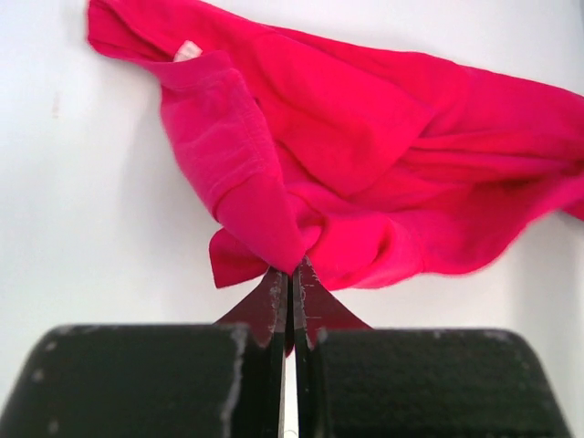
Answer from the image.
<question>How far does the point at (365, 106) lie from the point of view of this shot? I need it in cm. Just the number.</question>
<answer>30.5</answer>
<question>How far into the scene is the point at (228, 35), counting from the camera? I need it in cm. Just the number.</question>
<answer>30.0</answer>
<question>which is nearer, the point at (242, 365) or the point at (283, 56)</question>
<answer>point at (242, 365)</answer>
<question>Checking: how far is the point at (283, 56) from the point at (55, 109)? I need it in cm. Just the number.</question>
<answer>20.3</answer>
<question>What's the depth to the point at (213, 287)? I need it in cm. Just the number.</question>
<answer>31.6</answer>
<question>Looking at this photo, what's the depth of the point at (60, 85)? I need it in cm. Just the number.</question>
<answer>31.1</answer>
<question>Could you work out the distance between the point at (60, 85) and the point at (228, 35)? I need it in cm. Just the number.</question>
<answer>15.5</answer>
